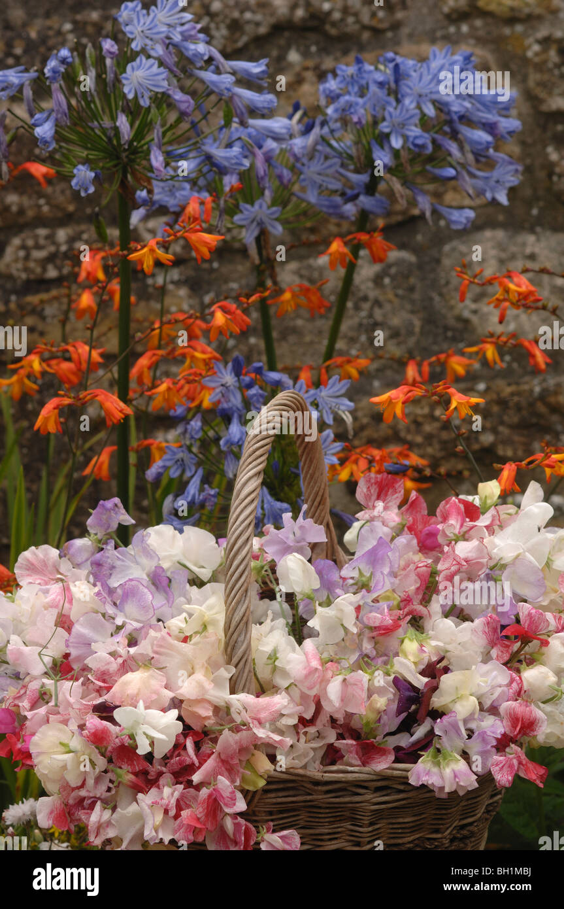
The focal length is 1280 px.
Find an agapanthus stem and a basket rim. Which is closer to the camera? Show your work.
Agapanthus stem: pixel (123, 361), depth ≈ 129.4 cm
Basket rim: pixel (353, 773), depth ≈ 94.6 cm
Compare the depths: 94.6 < 129.4
Closer: basket rim
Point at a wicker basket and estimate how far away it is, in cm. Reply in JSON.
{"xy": [331, 788], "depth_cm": 95.4}
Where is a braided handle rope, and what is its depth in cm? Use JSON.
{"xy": [247, 522], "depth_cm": 96.3}
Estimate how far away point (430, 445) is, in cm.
168.7
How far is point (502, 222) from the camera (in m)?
1.66
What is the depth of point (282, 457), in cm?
129.6
